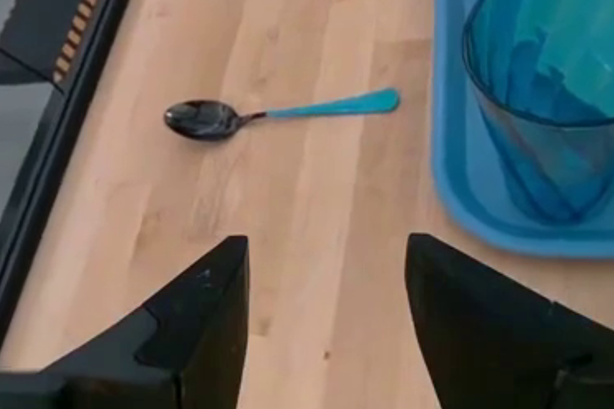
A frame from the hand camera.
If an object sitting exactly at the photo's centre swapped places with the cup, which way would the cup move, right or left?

left

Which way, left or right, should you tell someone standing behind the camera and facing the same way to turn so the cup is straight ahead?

right

